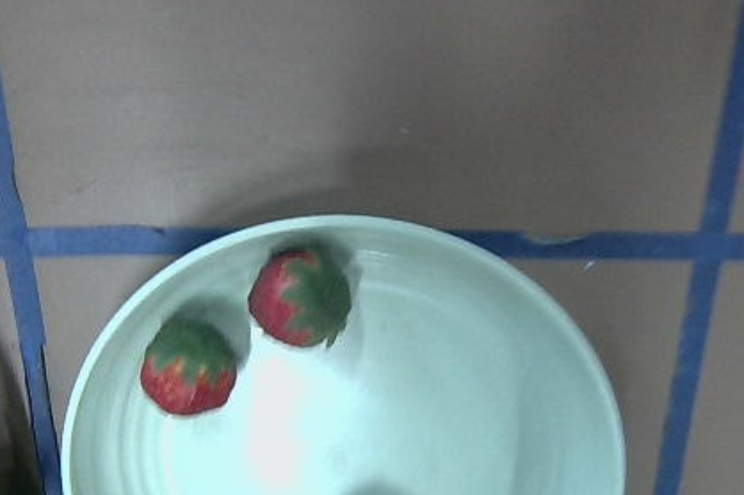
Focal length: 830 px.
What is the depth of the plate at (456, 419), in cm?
28.3
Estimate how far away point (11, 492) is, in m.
0.320
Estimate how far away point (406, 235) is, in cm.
25.6
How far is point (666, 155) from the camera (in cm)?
26.9
